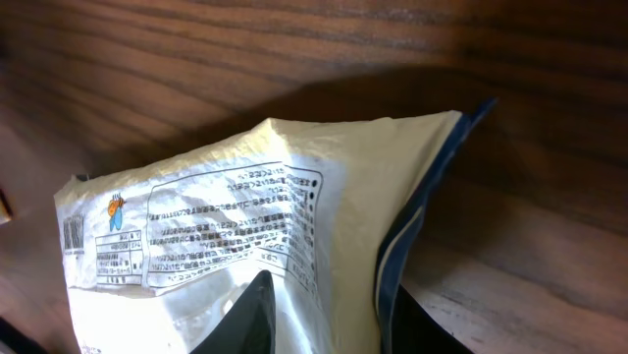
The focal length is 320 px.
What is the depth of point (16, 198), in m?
0.258
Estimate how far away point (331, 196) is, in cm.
8.8
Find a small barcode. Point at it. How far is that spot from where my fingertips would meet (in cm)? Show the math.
Where the fingertips would meet: pixel (310, 292), depth: about 9.5 cm
Small barcode: pixel (73, 222), depth: about 16.5 cm
Forward = object depth - fingertip depth = 16.5 - 9.5 = 7.0 cm
Right of the fingertips: about -12.4 cm
Down from the fingertips: about -1.0 cm
Total distance = sqrt(forward^2 + right^2 + down^2) = sqrt(7.0^2 + (-12.4)^2 + (-1.0)^2) = 14.3 cm
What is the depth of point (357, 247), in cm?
8.4
